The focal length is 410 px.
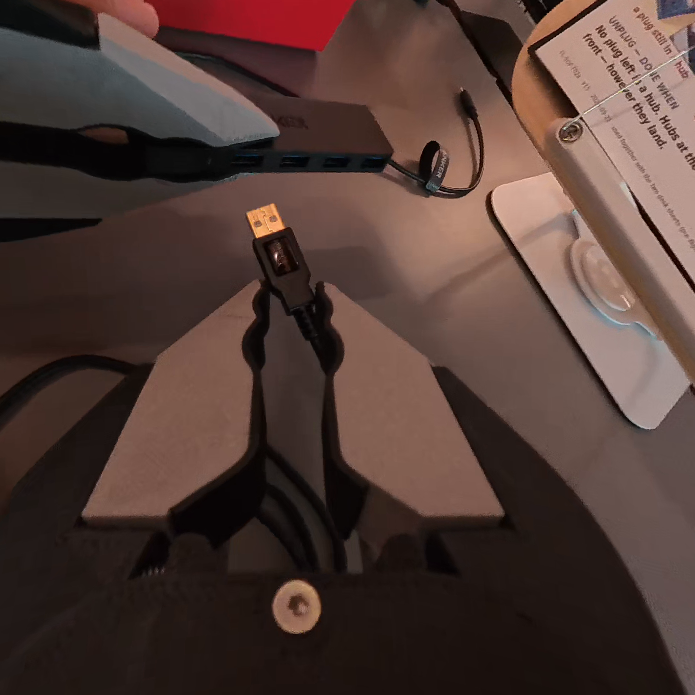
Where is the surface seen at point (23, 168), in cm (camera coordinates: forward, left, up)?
(11.0, 9.9, 5.5)

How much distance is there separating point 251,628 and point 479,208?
0.355 metres

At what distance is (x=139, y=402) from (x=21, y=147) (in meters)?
0.096

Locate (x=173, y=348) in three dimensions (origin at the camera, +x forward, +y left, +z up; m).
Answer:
(0.096, 0.043, 0.000)

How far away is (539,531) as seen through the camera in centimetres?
6.8

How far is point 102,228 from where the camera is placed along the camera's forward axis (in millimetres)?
182

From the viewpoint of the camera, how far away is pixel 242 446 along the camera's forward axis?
0.244 feet

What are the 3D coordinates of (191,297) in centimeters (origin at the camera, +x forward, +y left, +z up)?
(19.5, 7.9, 2.6)

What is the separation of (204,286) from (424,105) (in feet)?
0.927

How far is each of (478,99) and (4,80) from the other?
0.431m

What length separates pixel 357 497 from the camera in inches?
2.84

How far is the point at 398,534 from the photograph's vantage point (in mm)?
64

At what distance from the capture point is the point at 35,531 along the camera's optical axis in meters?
0.057

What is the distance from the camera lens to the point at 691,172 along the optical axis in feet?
0.816

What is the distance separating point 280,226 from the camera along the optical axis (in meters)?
0.152

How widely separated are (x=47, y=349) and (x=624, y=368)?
1.317ft

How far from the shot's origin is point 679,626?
0.295m
